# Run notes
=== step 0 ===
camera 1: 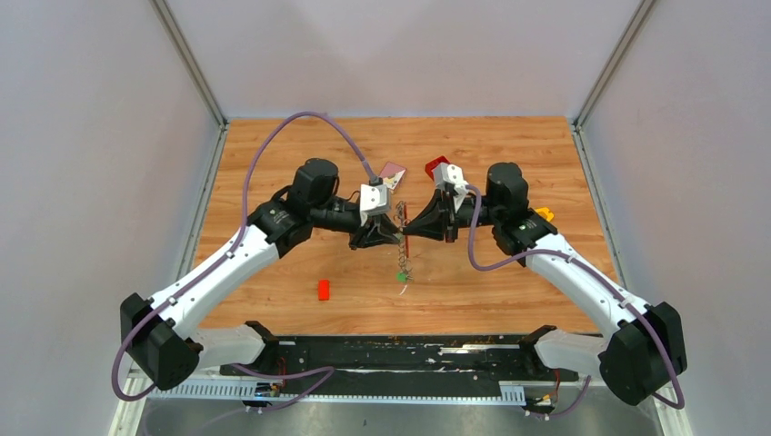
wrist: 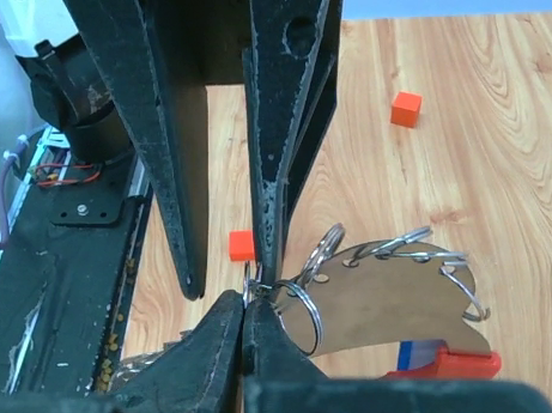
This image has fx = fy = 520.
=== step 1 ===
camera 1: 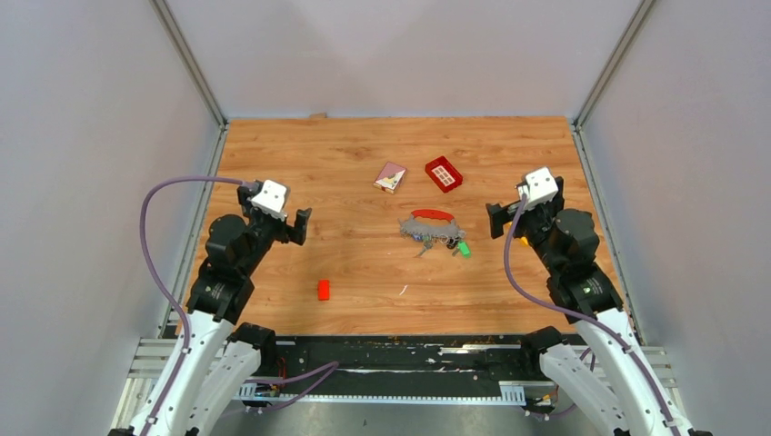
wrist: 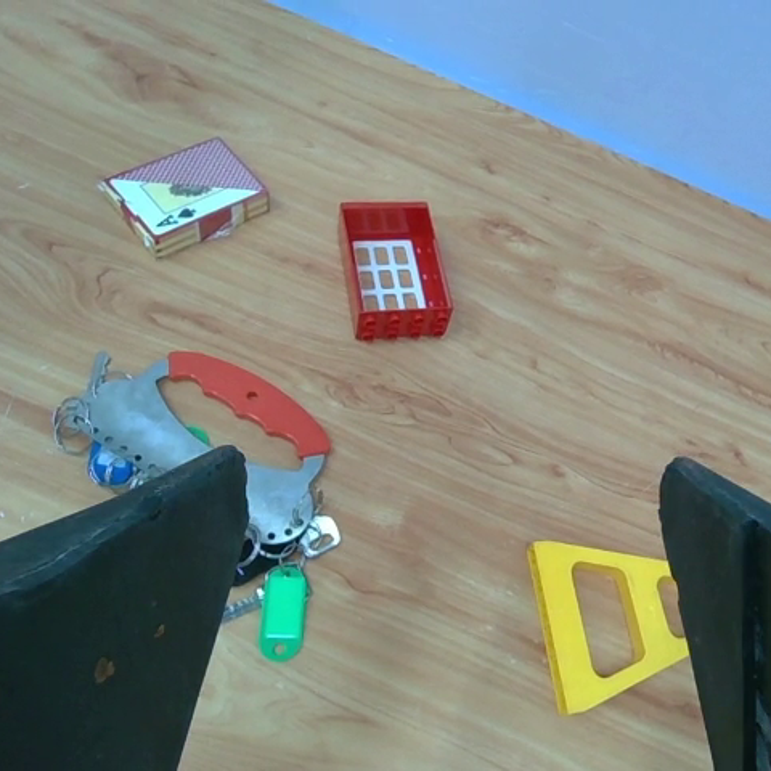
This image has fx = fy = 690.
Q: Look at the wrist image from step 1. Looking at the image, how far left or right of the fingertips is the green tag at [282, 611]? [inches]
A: Best guess: 4.0 inches to the left.
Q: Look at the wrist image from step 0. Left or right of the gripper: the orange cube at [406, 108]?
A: For the orange cube at [406, 108], it's right.
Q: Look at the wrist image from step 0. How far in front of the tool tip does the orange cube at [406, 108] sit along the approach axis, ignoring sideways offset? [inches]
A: 14.5 inches forward.
